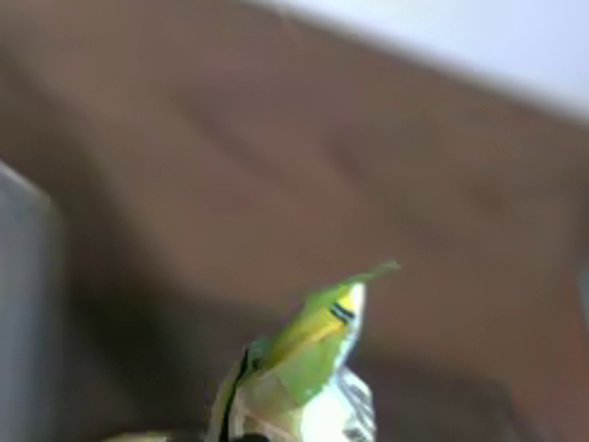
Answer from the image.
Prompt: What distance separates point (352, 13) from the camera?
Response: 0.500 meters, roughly.

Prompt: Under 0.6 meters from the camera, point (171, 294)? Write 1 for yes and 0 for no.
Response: 1

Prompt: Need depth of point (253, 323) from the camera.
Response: Approximately 0.364 meters.

